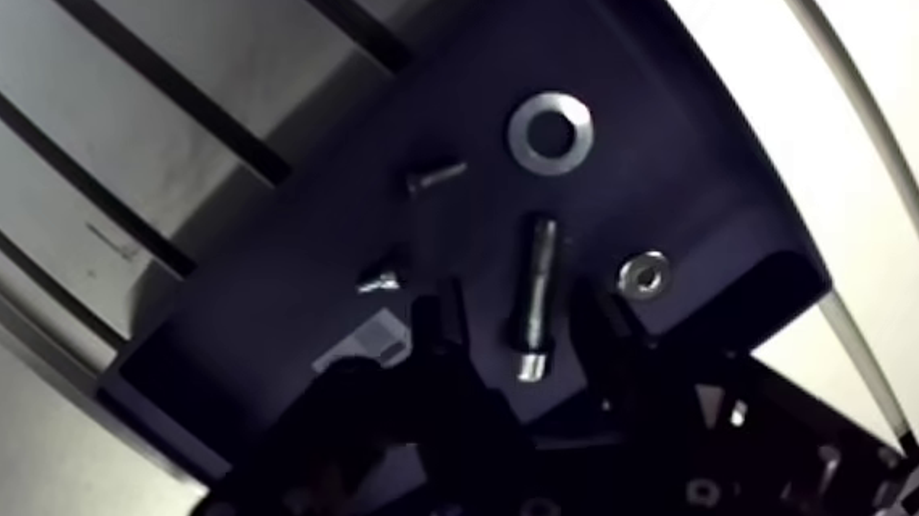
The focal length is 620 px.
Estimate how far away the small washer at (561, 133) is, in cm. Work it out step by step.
True size ≈ 2.3 cm
Edges: (508, 133), (592, 133)
Apparent size = 592 - 508 = 84 px
Depth = focal length · true size / apparent size = 620 · 2.3 / 84 = 17.0 cm
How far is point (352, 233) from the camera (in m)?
0.182
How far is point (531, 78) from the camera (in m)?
0.159
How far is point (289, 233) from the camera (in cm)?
18.3
